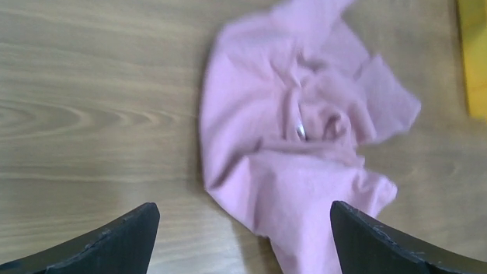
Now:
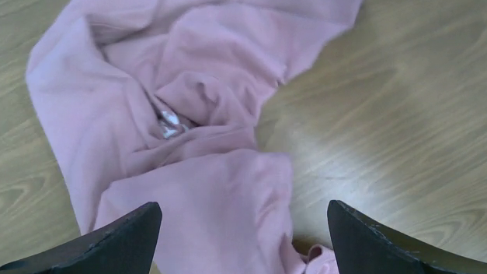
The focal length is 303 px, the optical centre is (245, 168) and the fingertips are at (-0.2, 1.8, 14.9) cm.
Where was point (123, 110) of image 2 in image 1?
[280, 104]
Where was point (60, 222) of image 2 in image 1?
[172, 163]
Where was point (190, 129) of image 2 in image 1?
[310, 142]
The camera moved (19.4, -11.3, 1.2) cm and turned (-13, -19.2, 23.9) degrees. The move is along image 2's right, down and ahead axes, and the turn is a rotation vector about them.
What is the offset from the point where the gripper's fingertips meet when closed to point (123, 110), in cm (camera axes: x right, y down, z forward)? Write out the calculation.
In image 1: (280, 104)
Lens distortion: small
With the camera's turn undone = (280, 104) rotated by (13, 19.2, -23.9) degrees = (345, -15)
Parallax in x = 345 − 123 = 222 px
Pixels from centre = 345 − 245 = 100 px
Depth = (focal length × move right − pixels from centre × move ahead) / parallax = (303 × 19.4 − 100 × 1.2) / 222 = (5878.2 − 120) / 222 = 5758.2 / 222 = 25.9 cm
Right of the camera ≈ -10.6 cm
Down from the camera ≈ -5.0 cm
From the fingertips = (right, down, depth) − fingertips = (-10.6, -5.0, 25.9) − (-0.2, 1.8, 14.9) = (-10.4, -6.8, 11.0) cm
Between the fingers? no
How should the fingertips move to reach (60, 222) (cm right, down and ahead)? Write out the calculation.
In image 1: (172, 163)
Lens distortion: small
With the camera's turn undone = (172, 163) rotated by (13, 19.2, -23.9) degrees = (262, 104)
Parallax in x = 262 − 60 = 202 px
Pixels from centre = 262 − 245 = 17 px
Depth = (focal length × move right − pixels from centre × move ahead) / parallax = (303 × 19.4 − 17 × 1.2) / 202 = (5878.2 − 20.4) / 202 = 5857.8 / 202 = 29.0 cm
Right of the camera ≈ -18.0 cm
Down from the camera ≈ 5.3 cm
From the fingertips = (right, down, depth) − fingertips = (-18.0, 5.3, 29.0) − (-0.2, 1.8, 14.9) = (-17.8, 3.5, 14.1) cm
Between the fingers? no
